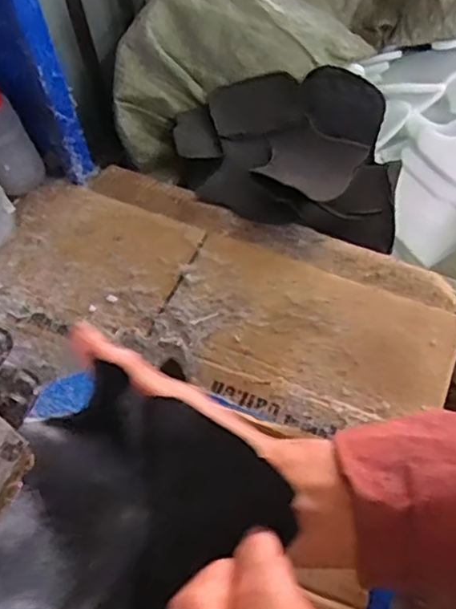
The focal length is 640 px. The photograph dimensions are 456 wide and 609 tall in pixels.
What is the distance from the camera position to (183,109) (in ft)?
2.28

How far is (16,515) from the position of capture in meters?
0.28

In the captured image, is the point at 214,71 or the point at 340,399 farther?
the point at 214,71

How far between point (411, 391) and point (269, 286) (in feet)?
0.48

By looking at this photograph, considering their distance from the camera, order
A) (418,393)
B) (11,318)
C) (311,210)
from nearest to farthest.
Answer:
(418,393)
(11,318)
(311,210)

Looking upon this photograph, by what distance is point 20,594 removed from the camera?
27.8 cm

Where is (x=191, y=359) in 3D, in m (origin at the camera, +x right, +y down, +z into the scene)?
(-0.030, 0.045, 0.524)

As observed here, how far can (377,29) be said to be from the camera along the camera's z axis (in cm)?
80.5

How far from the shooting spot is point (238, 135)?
66.5 centimetres

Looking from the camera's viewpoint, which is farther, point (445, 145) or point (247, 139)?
point (445, 145)

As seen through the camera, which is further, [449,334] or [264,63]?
[264,63]

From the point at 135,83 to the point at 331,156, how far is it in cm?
22.4

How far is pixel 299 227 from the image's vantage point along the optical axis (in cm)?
60.7

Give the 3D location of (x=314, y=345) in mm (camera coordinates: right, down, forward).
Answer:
(72, 34, 531)

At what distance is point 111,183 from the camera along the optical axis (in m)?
0.64

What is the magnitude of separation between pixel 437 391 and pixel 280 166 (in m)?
0.27

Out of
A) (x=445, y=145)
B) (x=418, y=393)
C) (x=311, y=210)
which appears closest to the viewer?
(x=418, y=393)

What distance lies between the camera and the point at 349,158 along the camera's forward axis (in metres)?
0.66

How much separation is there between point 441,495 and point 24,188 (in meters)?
0.48

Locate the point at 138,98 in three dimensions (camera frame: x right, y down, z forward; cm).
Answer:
(-9.7, -22.2, 67.8)

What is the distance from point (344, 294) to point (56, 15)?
1.692 feet

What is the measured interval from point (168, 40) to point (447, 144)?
339mm

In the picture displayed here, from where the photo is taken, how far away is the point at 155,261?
58.0 centimetres
